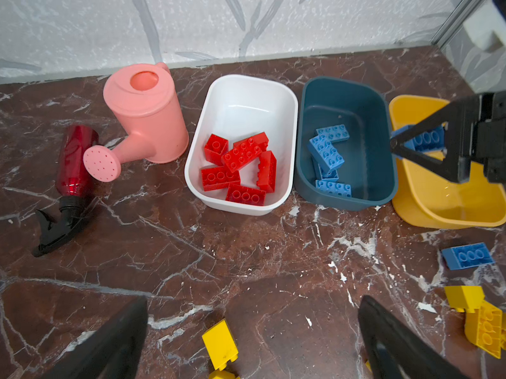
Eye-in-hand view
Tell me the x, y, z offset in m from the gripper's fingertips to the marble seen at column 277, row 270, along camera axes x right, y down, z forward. (0.040, 0.069, 0.238)
